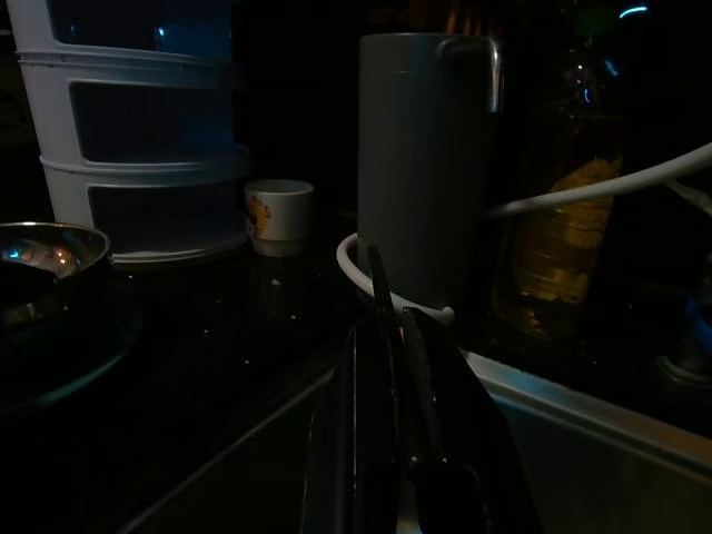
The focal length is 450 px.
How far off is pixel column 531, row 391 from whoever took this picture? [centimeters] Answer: 36.0 cm.
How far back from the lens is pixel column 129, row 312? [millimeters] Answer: 364 mm.
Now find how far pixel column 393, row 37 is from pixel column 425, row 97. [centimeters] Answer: 5.2 cm.
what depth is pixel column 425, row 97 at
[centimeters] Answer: 34.0 cm.
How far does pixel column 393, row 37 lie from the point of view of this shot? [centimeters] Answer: 34.2 cm.
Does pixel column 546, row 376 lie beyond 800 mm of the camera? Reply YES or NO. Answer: NO.
